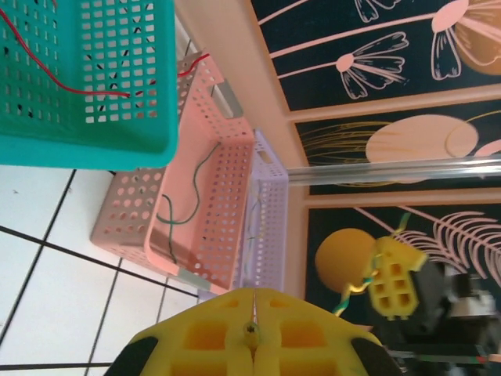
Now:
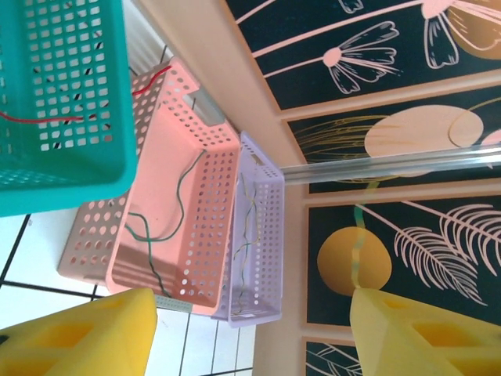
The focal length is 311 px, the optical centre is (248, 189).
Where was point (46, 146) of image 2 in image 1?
[91, 118]
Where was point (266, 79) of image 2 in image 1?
[280, 80]
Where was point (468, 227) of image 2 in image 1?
[460, 233]
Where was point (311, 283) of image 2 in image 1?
[308, 281]
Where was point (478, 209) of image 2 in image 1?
[470, 216]
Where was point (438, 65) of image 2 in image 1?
[442, 77]
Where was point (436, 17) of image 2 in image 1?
[444, 31]
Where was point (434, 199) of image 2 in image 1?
[430, 205]
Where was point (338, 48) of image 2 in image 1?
[351, 54]
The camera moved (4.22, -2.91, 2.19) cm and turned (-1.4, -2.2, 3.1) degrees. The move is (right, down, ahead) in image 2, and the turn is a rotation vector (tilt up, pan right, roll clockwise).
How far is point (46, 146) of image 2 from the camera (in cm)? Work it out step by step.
Same point in image 1: (91, 118)
Lens distortion: small
Corrected for the turn = (91, 118) rotated by (1.4, 2.2, -3.1) degrees = (101, 120)
Parallax in x = 101 - 46 = 55 px
Pixels from centre = 101 - 248 = -147 px
Depth = (focal length × move right - pixels from centre × move ahead) / parallax = (311 × 4.22 - (-147) × 2.19) / 55 = (1312.42 - (-321.93)) / 55 = 1634.35 / 55 = 29.7 cm
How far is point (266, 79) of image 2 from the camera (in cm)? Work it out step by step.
Same point in image 1: (280, 80)
Lens distortion: small
Corrected for the turn = (280, 80) rotated by (1.4, 2.2, -3.1) degrees = (286, 69)
Parallax in x = 286 - 266 = 20 px
Pixels from centre = 286 - 248 = 38 px
Depth = (focal length × move right - pixels from centre × move ahead) / parallax = (311 × 4.22 - 38 × 2.19) / 20 = (1312.42 - 83.22) / 20 = 1229.2 / 20 = 61.5 cm
